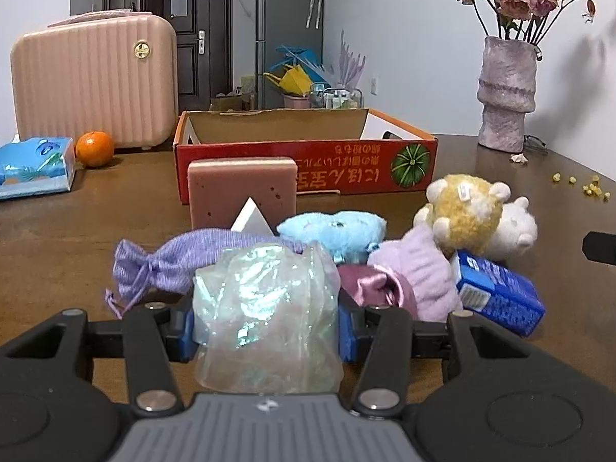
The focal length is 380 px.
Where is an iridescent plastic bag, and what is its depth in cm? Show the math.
Position in the image: (266, 330)
Endpoints: (195, 320), (336, 316)
Size in pixels = sqrt((336 - 195)^2 + (320 - 316)^2) = 141 px
Physical size ≈ 4.5 cm
Distance = focal length * physical size / size in pixels = 380 * 4.5 / 141 = 12.1 cm
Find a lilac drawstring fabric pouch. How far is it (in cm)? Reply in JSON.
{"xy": [170, 267], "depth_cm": 23.3}
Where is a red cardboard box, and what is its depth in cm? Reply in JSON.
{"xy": [360, 150], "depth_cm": 43.2}
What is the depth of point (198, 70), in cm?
462.5
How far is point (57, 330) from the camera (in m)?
0.083
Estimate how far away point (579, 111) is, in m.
0.644
